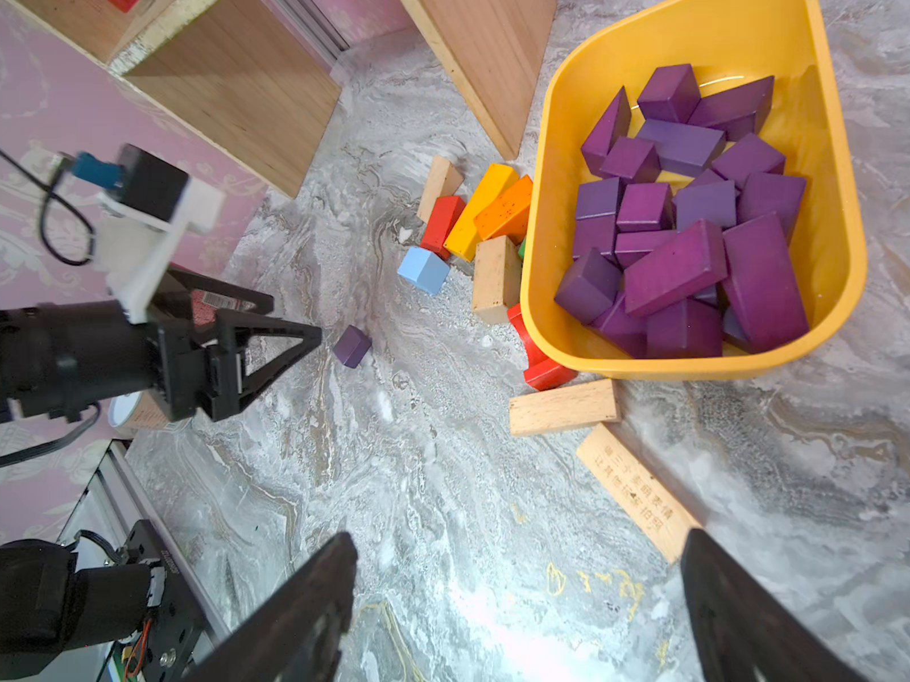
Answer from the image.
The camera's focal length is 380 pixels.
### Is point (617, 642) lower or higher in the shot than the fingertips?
lower

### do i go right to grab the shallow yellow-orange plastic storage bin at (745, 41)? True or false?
true

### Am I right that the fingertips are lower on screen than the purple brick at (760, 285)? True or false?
true

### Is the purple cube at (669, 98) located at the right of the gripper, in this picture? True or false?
true

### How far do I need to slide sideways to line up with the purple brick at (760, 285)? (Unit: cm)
right by 12.8 cm

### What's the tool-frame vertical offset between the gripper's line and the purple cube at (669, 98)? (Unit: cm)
up by 10.6 cm

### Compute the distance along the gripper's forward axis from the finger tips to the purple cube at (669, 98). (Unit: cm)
25.1 cm

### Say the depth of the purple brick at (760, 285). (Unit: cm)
20.1 cm

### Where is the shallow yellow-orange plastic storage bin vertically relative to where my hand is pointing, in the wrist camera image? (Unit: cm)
up by 13.8 cm

